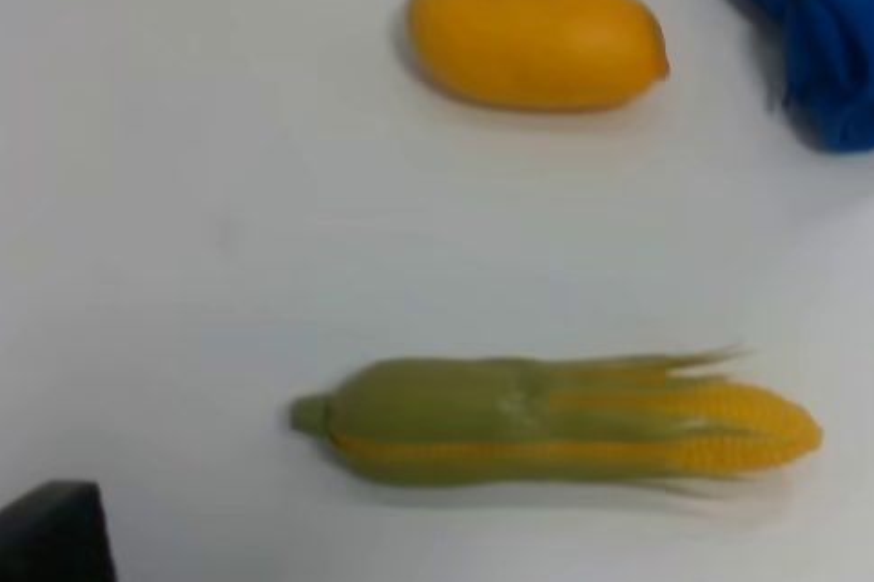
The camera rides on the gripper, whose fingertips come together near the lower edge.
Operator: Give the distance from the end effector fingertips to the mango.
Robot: about 38.1 cm
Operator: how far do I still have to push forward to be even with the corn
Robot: about 25.9 cm
